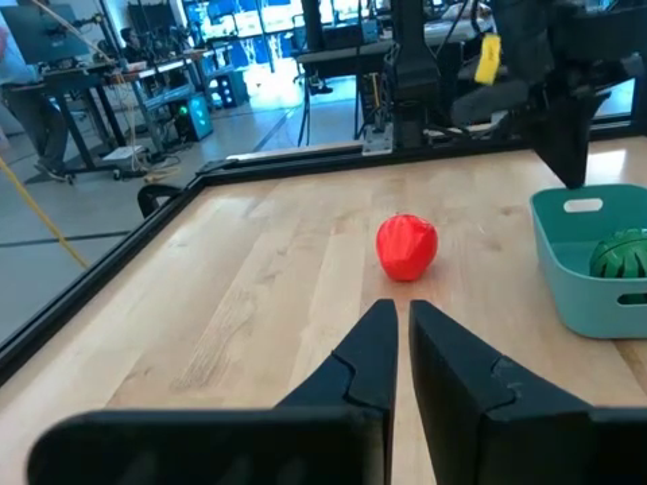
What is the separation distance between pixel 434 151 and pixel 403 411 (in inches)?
20.39

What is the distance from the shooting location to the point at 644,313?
0.268 metres

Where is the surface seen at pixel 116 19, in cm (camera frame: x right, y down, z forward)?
(-185.9, -201.8, 412.5)

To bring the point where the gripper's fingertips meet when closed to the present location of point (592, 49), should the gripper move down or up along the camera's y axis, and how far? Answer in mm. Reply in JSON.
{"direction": "up", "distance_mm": 160}

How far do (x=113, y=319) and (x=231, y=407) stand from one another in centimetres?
20.8

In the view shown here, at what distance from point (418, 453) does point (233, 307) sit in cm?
24.0

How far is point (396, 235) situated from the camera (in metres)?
0.408

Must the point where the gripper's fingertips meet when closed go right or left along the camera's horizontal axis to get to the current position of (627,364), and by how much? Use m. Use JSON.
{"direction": "right", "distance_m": 0.183}

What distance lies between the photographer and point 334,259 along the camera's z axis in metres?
0.483

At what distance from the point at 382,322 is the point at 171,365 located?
32.8 cm

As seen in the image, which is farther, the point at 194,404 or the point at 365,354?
the point at 194,404

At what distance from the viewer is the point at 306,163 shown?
764 mm

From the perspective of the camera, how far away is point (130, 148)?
4.637 meters

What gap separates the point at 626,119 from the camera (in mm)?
659

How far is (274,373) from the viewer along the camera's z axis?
1.112ft

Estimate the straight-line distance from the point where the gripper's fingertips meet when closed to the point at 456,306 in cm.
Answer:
27.5

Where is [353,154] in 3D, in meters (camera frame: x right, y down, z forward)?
(0.056, -0.157, 0.777)

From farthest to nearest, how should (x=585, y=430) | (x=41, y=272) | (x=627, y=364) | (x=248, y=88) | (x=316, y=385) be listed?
(x=248, y=88) > (x=41, y=272) > (x=627, y=364) > (x=316, y=385) > (x=585, y=430)

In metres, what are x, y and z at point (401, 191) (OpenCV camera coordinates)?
(0.111, -0.072, 0.613)

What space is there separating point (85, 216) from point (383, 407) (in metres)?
4.083

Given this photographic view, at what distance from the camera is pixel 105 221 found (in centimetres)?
347.8

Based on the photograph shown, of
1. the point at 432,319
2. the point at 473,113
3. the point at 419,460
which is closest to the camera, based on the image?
the point at 432,319

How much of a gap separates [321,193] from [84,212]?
12.087 ft

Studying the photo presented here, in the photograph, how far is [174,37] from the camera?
436.1cm

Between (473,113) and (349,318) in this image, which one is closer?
(473,113)

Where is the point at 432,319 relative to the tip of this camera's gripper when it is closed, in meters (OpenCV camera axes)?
(0.002, -0.004, -0.017)
